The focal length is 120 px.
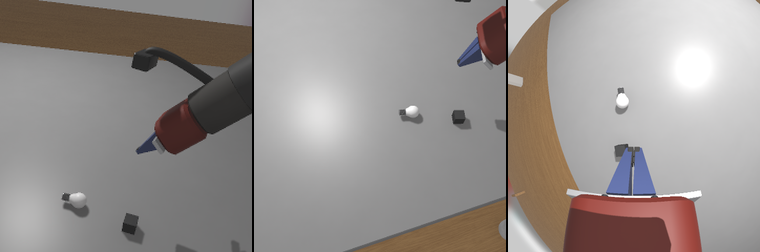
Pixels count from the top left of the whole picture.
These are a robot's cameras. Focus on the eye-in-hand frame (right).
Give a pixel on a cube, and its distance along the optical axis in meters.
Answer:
(620,149), 0.245 meters

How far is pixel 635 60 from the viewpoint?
262 mm

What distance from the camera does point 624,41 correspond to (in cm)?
27.1

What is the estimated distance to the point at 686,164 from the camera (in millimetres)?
232

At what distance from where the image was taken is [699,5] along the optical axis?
0.21 meters

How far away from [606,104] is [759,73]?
0.40m

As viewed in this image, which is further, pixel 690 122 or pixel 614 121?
pixel 614 121

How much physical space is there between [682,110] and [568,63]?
0.36 m

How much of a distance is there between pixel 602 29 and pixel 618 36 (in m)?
0.08

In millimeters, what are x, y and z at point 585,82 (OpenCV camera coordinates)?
(-132, -114, 298)

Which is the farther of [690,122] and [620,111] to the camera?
[620,111]

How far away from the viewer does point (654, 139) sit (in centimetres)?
25.0

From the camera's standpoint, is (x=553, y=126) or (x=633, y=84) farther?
(x=553, y=126)

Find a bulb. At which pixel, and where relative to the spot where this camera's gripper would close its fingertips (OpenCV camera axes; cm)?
(622, 98), offset (-2.4, -7.9, 10.7)

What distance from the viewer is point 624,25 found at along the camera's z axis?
273mm

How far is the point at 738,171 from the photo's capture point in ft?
0.64

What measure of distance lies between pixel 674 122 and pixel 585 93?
0.760 feet

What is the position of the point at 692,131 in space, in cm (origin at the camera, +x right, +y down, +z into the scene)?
(11.7, 1.1, 22.9)

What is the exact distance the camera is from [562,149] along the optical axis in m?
0.32
